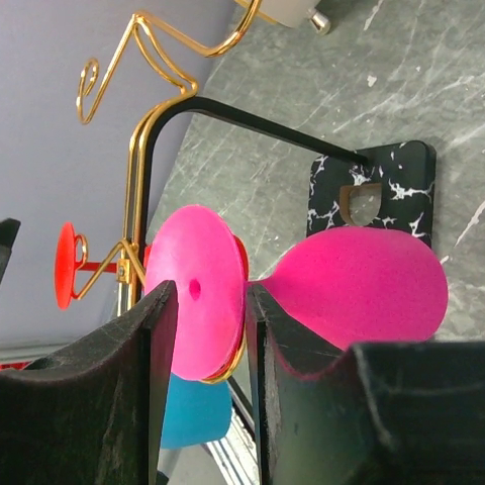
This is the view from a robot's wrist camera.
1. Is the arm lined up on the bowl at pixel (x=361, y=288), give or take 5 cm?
no
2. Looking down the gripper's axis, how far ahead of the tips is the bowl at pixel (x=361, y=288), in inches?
~1.3 in
